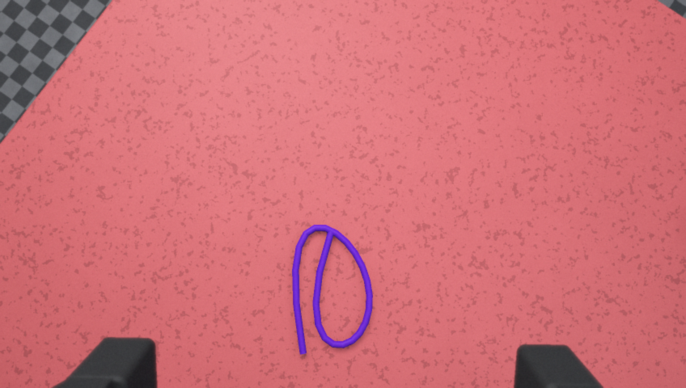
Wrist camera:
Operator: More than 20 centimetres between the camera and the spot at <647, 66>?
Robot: Yes.
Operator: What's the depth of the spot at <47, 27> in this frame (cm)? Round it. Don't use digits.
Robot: One hundred twenty-four centimetres.
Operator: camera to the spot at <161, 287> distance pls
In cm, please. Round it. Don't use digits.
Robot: Thirty-six centimetres.
